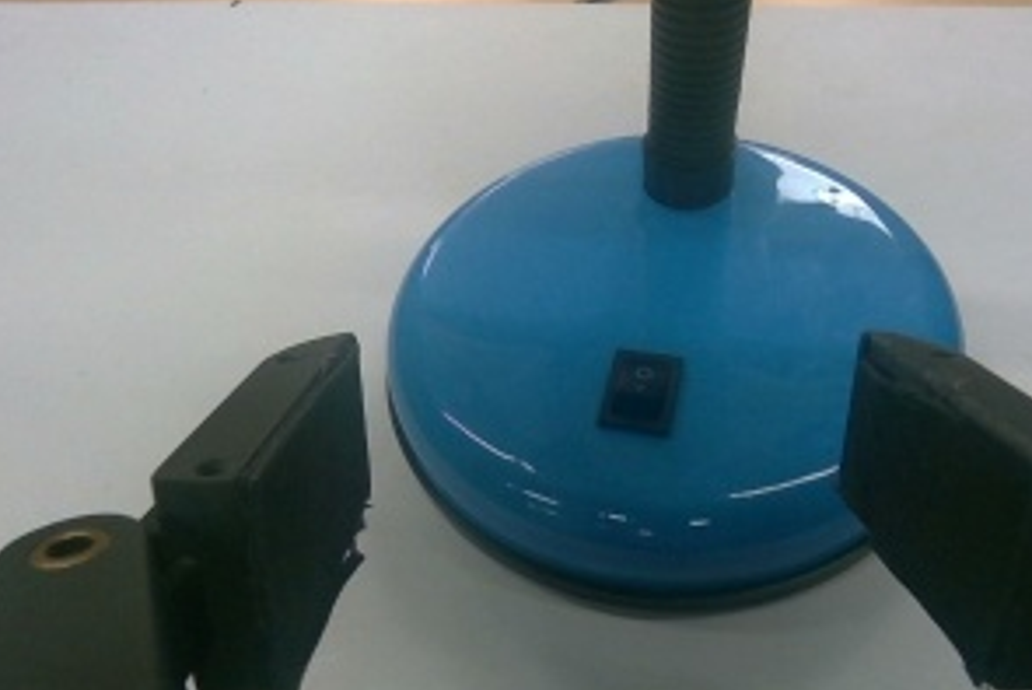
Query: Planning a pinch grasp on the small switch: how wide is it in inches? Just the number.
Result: 0.6
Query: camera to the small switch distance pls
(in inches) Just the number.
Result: 6.5
